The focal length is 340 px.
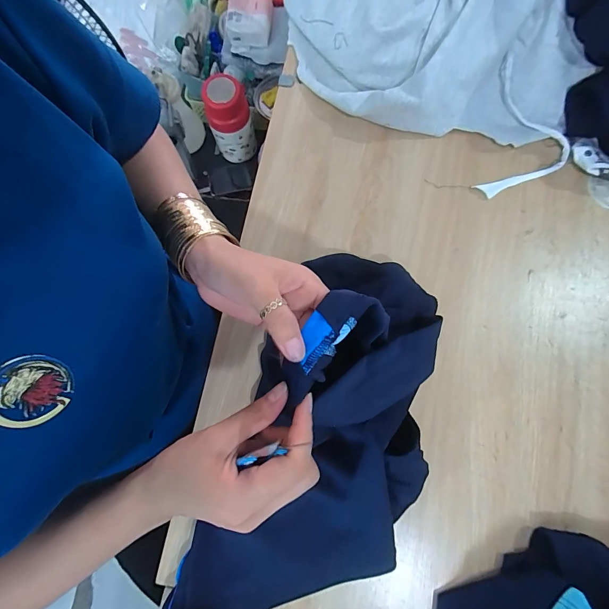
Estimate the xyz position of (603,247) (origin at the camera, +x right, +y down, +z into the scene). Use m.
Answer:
(0.405, -0.077, 0.456)

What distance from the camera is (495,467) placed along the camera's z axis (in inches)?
15.85

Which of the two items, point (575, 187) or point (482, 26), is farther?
point (575, 187)

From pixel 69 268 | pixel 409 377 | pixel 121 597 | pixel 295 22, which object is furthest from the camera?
pixel 121 597

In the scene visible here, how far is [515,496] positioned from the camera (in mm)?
397

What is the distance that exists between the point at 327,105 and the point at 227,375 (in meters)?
0.42

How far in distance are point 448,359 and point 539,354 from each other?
117 millimetres

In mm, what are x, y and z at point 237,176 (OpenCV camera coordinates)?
(-185, -351, 922)

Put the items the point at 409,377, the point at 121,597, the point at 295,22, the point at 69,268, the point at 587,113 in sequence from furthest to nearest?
the point at 121,597
the point at 295,22
the point at 587,113
the point at 409,377
the point at 69,268

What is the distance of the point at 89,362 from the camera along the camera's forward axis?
0.20m

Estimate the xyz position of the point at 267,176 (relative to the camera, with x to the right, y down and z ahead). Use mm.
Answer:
(-55, -189, 497)

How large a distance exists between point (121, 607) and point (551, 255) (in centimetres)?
144.9

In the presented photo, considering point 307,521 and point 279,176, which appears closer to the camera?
point 307,521

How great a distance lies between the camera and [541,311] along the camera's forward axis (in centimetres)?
43.9

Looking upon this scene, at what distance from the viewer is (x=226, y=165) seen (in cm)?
90.6

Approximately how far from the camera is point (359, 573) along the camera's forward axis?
373 millimetres

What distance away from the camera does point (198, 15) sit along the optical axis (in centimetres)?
79.2

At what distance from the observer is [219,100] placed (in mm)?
730

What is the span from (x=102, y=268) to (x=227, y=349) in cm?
25.4

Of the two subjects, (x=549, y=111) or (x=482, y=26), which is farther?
(x=549, y=111)

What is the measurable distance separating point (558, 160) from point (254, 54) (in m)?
0.69

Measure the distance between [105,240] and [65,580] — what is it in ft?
0.79

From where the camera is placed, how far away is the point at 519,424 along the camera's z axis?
0.41m
